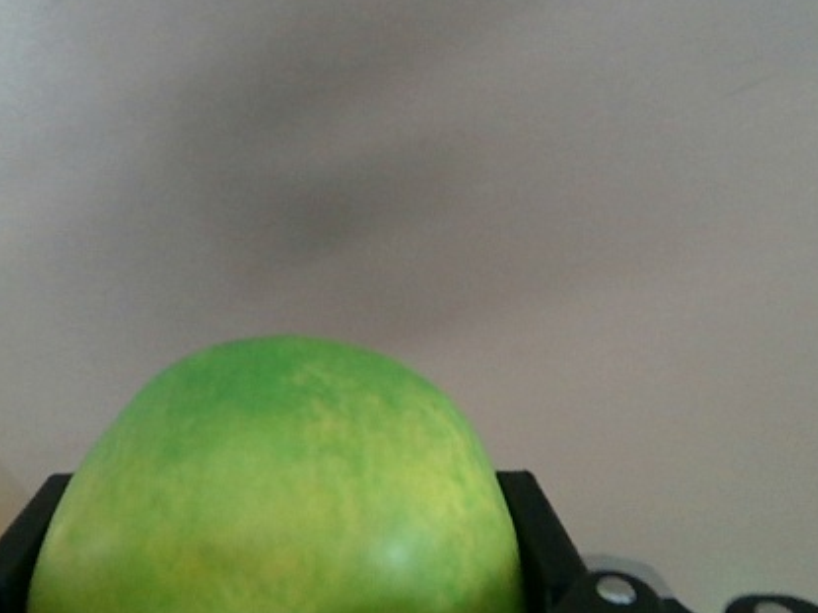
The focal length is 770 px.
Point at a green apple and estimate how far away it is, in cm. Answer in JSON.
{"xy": [288, 515], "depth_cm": 10.5}
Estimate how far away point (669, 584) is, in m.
0.46
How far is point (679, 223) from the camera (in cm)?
33.9
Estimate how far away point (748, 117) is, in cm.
31.0
